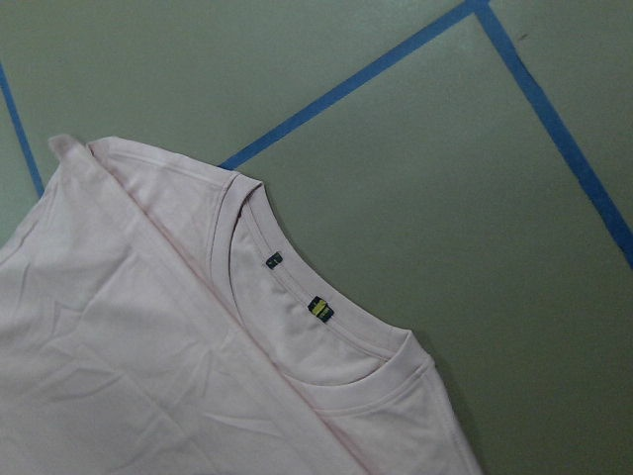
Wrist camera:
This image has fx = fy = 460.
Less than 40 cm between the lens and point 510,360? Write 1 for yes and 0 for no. 1
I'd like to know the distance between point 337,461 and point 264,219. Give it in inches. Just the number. 6.9
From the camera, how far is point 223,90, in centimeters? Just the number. 36.0
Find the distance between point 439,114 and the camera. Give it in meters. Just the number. 0.299
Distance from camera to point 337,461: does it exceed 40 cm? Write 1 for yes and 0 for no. 0
